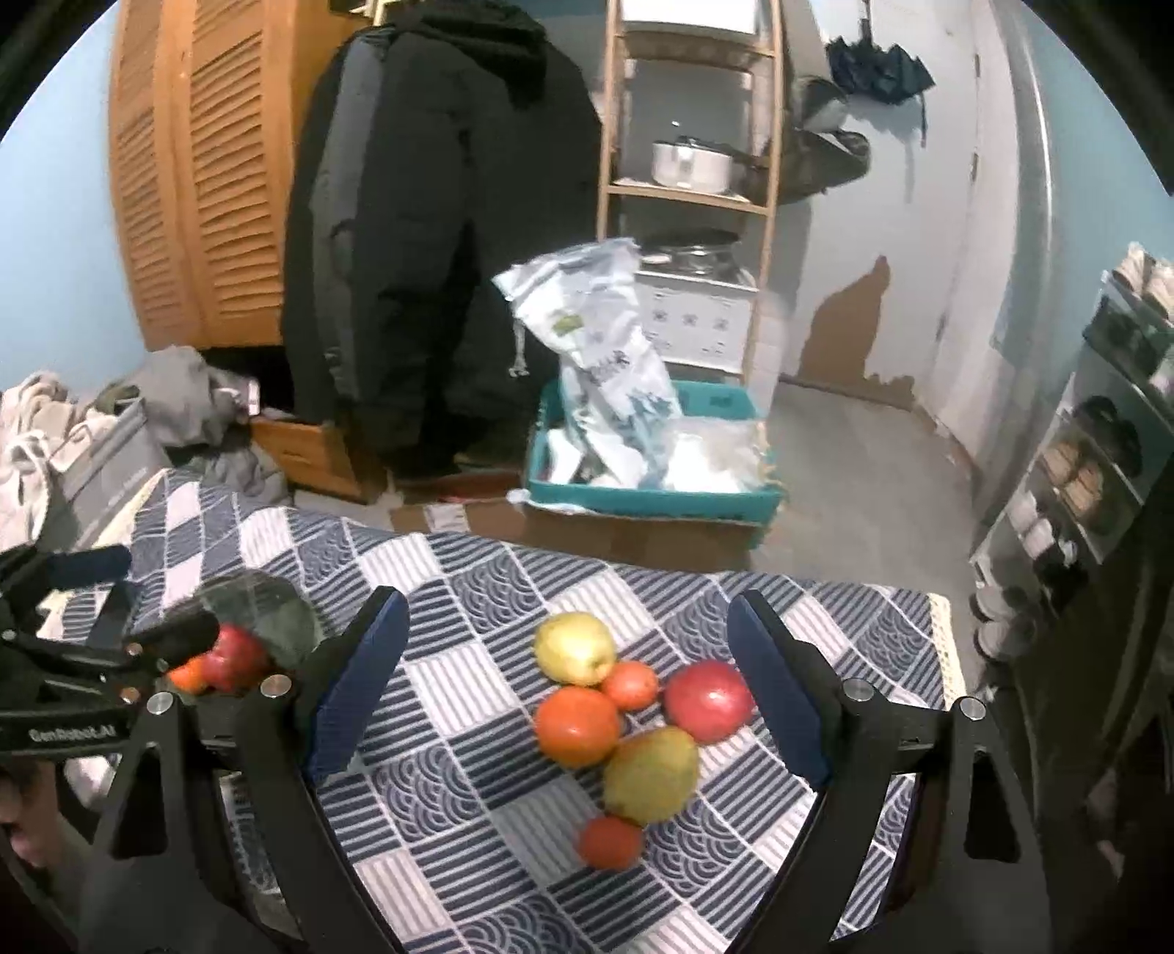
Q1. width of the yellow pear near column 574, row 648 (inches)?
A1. Measured across, the yellow pear near column 574, row 648 comes to 2.6 inches.

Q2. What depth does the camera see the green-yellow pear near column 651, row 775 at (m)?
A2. The distance from the camera to the green-yellow pear near column 651, row 775 is 0.256 metres.

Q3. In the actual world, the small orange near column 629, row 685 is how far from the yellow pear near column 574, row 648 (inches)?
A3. The yellow pear near column 574, row 648 lies at a distance from the small orange near column 629, row 685 of about 2.2 inches.

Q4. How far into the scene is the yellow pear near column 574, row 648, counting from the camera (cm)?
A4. From the viewpoint of this photo, the yellow pear near column 574, row 648 is 32.8 centimetres away.

